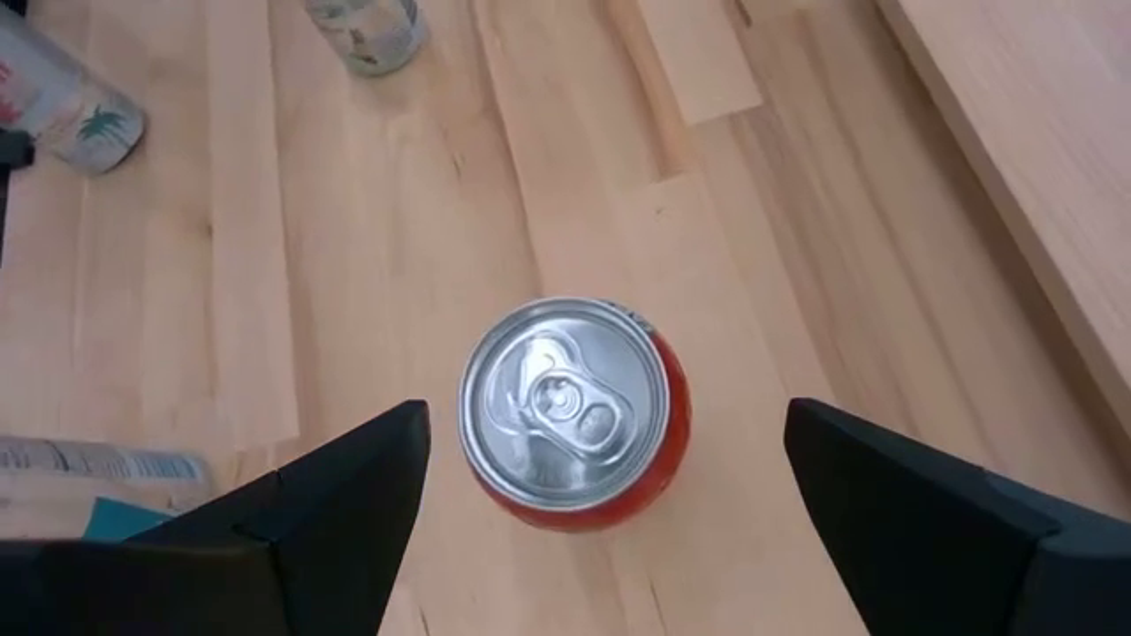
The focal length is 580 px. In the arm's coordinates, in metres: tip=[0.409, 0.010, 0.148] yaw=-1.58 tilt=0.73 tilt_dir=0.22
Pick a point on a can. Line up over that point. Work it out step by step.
Can: pixel (575, 396)
Where the gripper would land: (631, 441)
Error right in the image ≈ -0.013 m
Error up in the image ≈ 0.011 m
Image right, in the arm's axes = (cos(yaw), sin(yaw)) = (cos(-1.58), sin(-1.58)) = (-0.009, -1.000)
Image up, in the arm's axes = (-sin(yaw), cos(yaw)) = (1.000, -0.009)
Move = error right · image right + error up · image up = -0.013 · (-0.009, -1.000) + 0.011 · (1.000, -0.009) = (0.011, 0.013) m
Target = tip + move = (0.409, 0.010) + (0.011, 0.013) = (0.420, 0.023) m
Length of the move = √(0.011² + 0.013²) = 0.017 m
Lined up to begin with (within 0.02 m)? 0.017 < 0.02, so yes
